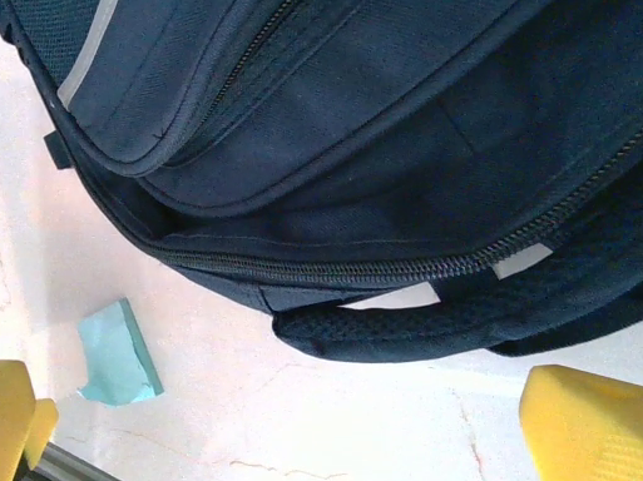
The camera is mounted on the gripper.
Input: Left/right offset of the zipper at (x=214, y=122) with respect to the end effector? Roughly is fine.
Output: Just about 2 centimetres left.
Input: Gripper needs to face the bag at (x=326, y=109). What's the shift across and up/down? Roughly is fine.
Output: I'd say 1 centimetre right and 3 centimetres up.
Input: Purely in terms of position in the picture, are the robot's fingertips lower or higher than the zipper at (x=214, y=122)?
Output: The robot's fingertips are lower in the picture.
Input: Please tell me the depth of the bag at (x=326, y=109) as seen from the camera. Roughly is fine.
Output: 14 centimetres or so.
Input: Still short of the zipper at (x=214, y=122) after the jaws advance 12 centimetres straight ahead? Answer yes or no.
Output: no
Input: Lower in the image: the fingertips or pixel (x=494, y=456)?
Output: In the image, pixel (x=494, y=456) appears lower than the fingertips.
